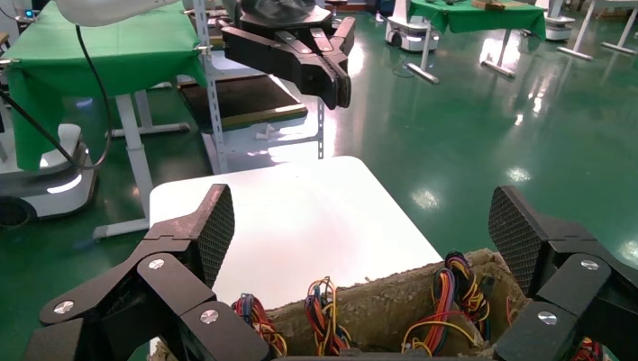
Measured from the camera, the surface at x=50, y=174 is 1.68 m away.
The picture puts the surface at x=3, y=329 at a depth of 1.30 m.
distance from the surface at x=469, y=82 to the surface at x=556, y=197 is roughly 1.56 m
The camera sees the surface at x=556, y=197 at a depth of 2.01 m.
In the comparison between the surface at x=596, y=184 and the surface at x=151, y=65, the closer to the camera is the surface at x=151, y=65.
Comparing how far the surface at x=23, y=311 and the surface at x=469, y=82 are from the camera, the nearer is the surface at x=23, y=311.
